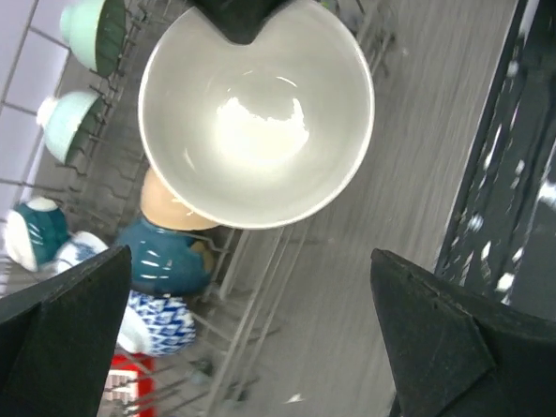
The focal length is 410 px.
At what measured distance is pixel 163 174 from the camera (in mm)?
198

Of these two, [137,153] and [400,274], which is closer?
[400,274]

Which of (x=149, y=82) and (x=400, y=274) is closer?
(x=400, y=274)

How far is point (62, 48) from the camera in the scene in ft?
2.436

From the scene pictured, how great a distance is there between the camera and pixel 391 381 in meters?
0.438

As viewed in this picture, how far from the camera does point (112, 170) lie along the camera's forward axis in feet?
2.099

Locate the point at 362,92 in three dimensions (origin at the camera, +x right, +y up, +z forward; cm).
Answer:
(4.0, 5.5, 19.4)

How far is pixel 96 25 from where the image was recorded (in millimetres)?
508

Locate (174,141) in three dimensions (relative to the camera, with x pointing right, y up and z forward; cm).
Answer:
(-5.5, 3.5, 21.2)

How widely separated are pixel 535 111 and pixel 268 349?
1.276 feet

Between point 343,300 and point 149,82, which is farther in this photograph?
point 343,300

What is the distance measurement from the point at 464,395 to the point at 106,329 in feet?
0.323

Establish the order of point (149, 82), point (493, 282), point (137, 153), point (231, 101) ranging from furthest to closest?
1. point (137, 153)
2. point (493, 282)
3. point (231, 101)
4. point (149, 82)

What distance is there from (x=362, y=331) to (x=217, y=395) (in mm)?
214

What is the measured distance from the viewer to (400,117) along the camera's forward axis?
0.465 metres

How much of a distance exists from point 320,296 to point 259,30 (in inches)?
13.55

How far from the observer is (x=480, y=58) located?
1.430 ft

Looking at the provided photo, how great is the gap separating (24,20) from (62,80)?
11.2cm

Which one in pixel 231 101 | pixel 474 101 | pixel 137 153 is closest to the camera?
pixel 231 101

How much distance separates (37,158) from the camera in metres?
0.741

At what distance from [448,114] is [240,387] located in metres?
0.407

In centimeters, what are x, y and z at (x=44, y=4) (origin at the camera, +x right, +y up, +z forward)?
(-41.9, 36.6, 69.5)

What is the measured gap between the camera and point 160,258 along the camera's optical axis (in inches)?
17.10
